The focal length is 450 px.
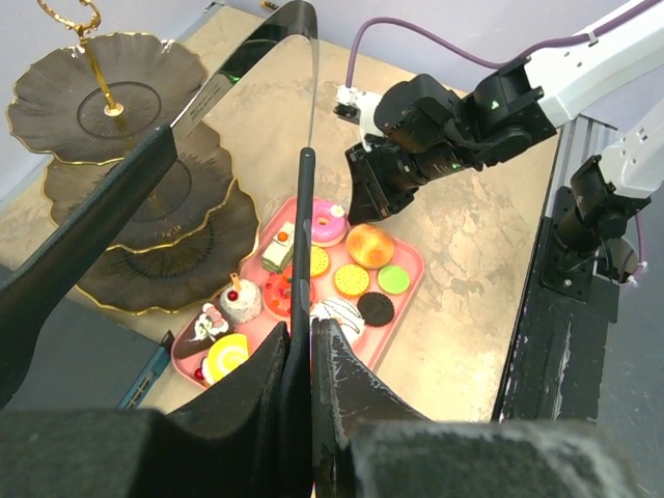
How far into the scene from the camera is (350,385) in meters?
0.088

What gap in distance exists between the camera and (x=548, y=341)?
581 mm

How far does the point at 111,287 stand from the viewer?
0.544m

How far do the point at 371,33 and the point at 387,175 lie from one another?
18.04 inches

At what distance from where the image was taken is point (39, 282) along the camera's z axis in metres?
0.130

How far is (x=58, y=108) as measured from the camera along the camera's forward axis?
39.5 centimetres

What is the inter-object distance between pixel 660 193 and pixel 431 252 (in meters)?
0.430

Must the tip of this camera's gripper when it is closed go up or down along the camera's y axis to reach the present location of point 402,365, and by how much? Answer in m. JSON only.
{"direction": "down", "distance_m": 0.118}

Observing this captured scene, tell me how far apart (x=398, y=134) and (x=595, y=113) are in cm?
56.0

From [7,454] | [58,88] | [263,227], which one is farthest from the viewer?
[263,227]

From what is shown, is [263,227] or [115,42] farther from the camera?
[263,227]

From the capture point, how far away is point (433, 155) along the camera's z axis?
1.584ft

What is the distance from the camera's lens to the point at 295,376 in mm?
101

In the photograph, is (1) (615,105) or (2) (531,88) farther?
(1) (615,105)

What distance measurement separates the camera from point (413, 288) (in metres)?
0.604

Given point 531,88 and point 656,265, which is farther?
point 656,265

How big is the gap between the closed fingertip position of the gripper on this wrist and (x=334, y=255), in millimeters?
473

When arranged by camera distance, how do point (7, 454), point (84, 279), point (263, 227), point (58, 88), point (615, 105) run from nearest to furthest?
point (7, 454)
point (58, 88)
point (84, 279)
point (263, 227)
point (615, 105)

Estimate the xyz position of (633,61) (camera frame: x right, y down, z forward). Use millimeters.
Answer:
(251, -156, 368)

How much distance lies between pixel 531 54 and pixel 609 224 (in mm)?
261

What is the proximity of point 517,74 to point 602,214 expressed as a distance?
0.798 feet

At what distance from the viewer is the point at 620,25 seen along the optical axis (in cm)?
37.0

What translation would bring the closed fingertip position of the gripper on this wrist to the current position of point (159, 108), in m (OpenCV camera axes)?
(-0.153, -0.157, 0.265)

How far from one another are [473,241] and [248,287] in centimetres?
33.6

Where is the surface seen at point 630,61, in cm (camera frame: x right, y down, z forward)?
(24.8, -15.6, 36.8)

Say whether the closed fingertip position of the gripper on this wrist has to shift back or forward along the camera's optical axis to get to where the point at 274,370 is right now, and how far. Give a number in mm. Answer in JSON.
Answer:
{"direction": "back", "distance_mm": 50}

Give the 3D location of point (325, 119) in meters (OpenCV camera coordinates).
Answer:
(-0.012, -0.218, 0.757)
